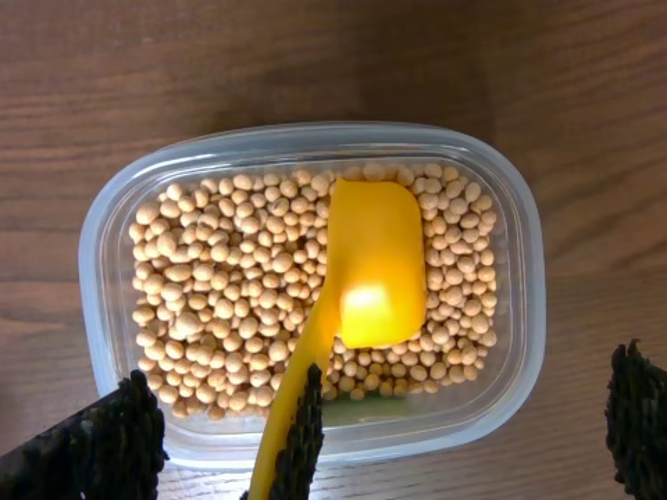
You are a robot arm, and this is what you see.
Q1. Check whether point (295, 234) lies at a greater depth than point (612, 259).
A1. No

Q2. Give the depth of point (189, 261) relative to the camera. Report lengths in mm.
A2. 166

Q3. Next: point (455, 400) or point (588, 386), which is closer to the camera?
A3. point (455, 400)

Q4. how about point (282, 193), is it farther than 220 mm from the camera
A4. No

